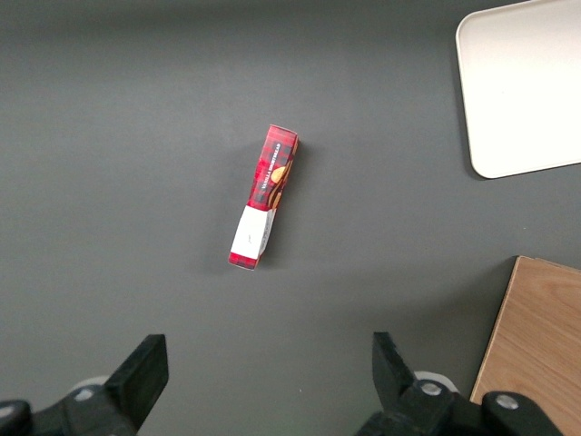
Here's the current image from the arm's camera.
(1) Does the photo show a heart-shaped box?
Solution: No.
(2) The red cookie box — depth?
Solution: 21 inches.
